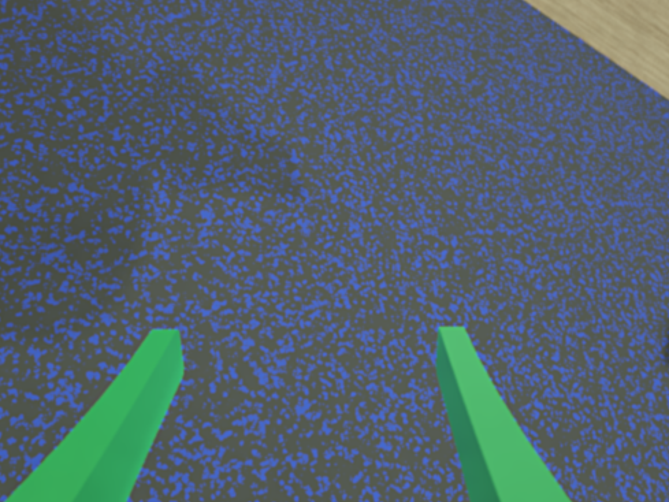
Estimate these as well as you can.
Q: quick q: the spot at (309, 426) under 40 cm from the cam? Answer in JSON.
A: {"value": true}
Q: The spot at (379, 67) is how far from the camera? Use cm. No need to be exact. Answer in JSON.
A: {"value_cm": 32}
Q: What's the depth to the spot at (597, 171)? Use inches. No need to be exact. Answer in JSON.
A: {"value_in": 14}
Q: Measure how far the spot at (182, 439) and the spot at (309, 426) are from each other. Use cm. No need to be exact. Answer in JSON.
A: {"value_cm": 5}
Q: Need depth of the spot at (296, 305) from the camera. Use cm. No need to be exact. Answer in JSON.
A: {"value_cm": 23}
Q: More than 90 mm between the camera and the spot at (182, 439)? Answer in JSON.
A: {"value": true}
